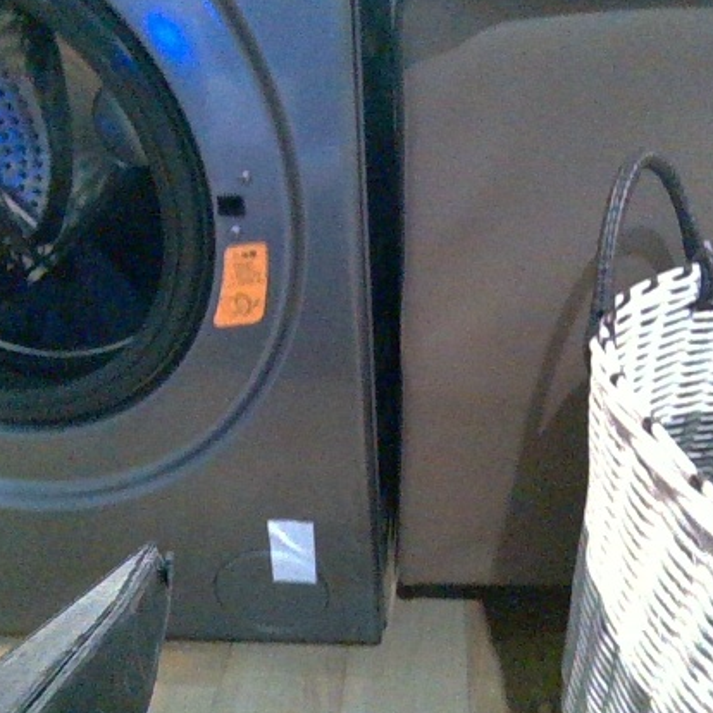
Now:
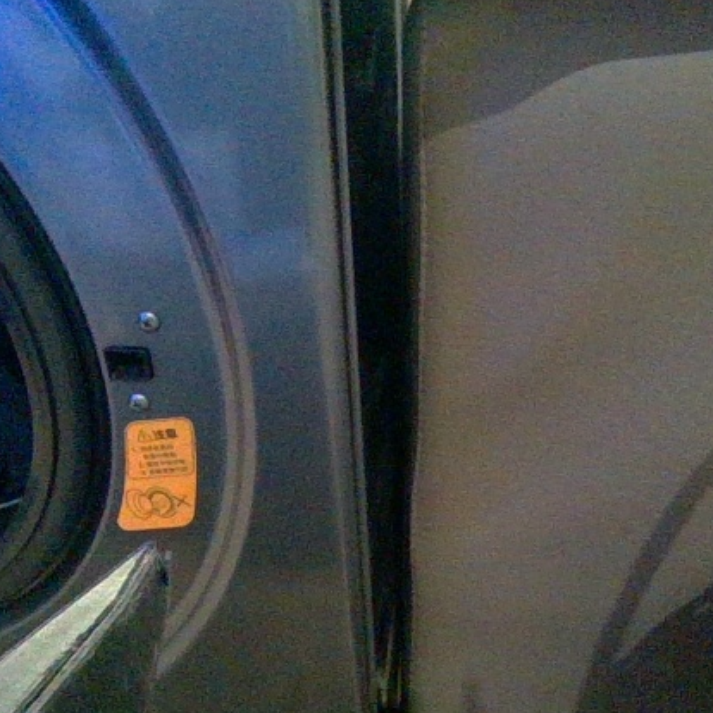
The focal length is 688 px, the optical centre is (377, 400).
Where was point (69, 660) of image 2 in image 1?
on the gripper
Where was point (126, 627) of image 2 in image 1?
on the gripper
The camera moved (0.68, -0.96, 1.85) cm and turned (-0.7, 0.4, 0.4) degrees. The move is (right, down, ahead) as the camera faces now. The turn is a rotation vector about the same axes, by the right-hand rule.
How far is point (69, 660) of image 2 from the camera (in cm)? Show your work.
Match in image 1: it moves with the camera, so can't triangulate
Depth by eye ~ 7.4 cm
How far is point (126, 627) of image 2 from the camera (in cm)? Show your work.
Match in image 1: it moves with the camera, so can't triangulate
Depth by eye ~ 8.5 cm
